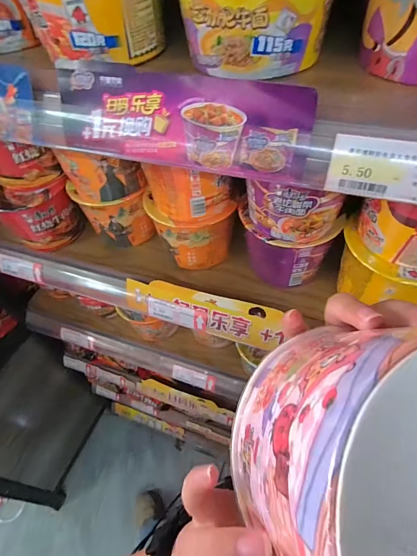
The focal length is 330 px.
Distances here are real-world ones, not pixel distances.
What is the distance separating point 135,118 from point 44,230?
328 millimetres

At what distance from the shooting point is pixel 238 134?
236mm

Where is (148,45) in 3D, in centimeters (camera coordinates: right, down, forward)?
(-5.6, -22.0, 30.2)

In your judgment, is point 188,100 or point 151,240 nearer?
point 188,100

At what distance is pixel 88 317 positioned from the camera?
75.7cm

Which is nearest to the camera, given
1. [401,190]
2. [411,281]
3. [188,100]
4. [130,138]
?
[401,190]

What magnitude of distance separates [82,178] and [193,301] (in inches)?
8.60

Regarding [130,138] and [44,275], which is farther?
[44,275]

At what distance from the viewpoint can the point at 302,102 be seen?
8.26 inches

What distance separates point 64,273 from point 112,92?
14.41 inches

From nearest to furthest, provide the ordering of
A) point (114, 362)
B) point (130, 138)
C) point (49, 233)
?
1. point (130, 138)
2. point (49, 233)
3. point (114, 362)

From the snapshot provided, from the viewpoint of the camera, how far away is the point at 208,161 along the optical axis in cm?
25.1

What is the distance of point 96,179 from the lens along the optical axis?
421mm

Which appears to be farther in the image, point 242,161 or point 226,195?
point 226,195

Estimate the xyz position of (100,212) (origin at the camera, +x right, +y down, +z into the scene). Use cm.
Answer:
(-15.8, -9.7, 47.8)

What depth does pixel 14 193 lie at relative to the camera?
1.618ft

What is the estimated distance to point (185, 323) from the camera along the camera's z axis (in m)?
0.484

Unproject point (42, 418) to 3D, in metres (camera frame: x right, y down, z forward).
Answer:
(-0.522, 0.437, 1.049)

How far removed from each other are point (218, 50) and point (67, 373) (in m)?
1.107

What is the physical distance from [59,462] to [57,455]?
0.143 ft

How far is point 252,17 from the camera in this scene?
230mm

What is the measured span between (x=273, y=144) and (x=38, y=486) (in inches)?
51.91

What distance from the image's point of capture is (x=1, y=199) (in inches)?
19.13
